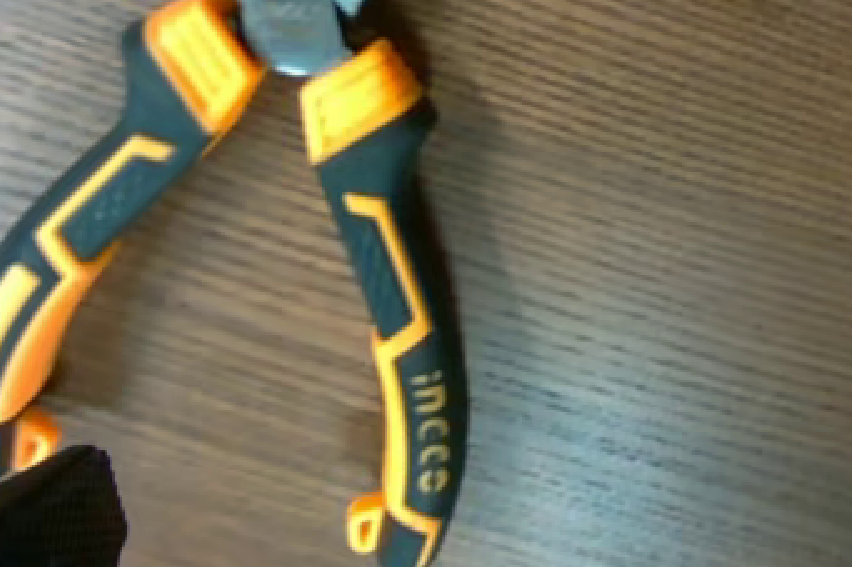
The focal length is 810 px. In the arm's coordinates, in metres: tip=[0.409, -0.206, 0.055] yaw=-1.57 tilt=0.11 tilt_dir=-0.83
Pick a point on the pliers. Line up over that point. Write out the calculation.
Pliers: at (203, 48)
Where the gripper would land: (490, 260)
Offset right in the picture ~ -0.043 m
Offset up in the picture ~ 0.044 m
Picture right, in the arm's axes = (cos(yaw), sin(yaw)) = (cos(-1.57), sin(-1.57)) = (0.001, -1.000)
Picture up, in the arm's axes = (-sin(yaw), cos(yaw)) = (1.000, 0.001)
Move = offset right * picture right + offset up * picture up = -0.043 * (0.001, -1.000) + 0.044 * (1.000, 0.001) = (0.044, 0.043) m
Target = tip + move = (0.409, -0.206) + (0.044, 0.043) = (0.453, -0.163) m
Length of the move = sqrt(0.044**2 + 0.043**2) = 0.062 m
Lined up already (within 0.02 m)? 0.062 >= 0.02, so no
